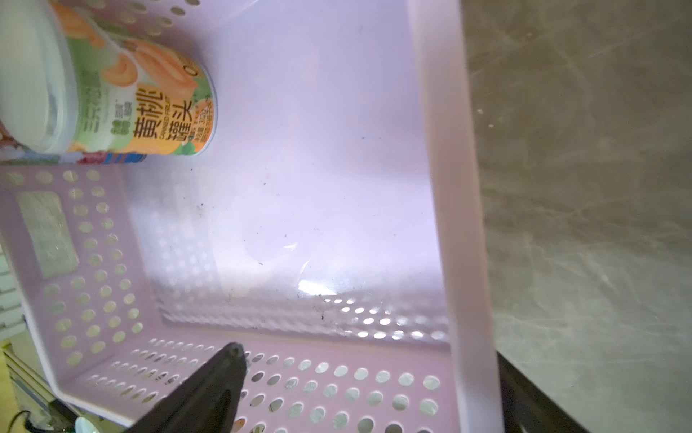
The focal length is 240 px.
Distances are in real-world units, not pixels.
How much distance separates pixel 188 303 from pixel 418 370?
0.238 meters

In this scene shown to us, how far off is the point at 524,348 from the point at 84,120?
279 millimetres

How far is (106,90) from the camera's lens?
5.40 inches

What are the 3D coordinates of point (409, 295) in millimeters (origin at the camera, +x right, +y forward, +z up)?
(38, 161, -48)

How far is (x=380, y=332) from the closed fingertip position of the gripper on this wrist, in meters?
0.085

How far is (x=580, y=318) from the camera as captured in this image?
0.130 metres

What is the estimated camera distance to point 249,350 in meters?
0.207

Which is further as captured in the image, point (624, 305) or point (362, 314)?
point (362, 314)

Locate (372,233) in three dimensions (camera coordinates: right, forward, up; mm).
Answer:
(14, 163, -10)

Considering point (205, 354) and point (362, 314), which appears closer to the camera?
point (362, 314)

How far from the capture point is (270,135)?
0.592ft

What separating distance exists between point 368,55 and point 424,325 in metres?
0.161

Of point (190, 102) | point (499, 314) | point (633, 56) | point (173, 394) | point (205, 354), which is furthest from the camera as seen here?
point (205, 354)

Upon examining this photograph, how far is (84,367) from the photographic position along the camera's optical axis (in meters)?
0.224

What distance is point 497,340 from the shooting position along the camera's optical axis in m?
0.147

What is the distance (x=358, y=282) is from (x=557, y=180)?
12.7 centimetres

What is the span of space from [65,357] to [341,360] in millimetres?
260

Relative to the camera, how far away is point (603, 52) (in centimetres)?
11.0

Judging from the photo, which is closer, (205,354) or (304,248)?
(304,248)

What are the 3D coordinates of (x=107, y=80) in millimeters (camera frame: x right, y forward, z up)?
(-138, 137, 72)

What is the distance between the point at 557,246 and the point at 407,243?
77mm

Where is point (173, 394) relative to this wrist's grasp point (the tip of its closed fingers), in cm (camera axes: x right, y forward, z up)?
(-5.1, -2.6, 0.4)

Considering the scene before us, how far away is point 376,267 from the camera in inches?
6.54

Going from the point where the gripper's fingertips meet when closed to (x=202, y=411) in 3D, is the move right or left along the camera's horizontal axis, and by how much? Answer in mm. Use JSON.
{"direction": "left", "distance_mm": 48}

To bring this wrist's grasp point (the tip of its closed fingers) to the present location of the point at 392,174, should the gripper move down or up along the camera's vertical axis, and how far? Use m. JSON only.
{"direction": "up", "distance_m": 0.075}

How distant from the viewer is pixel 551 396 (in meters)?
0.141

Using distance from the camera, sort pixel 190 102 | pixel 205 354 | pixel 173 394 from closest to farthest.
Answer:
pixel 173 394 → pixel 190 102 → pixel 205 354
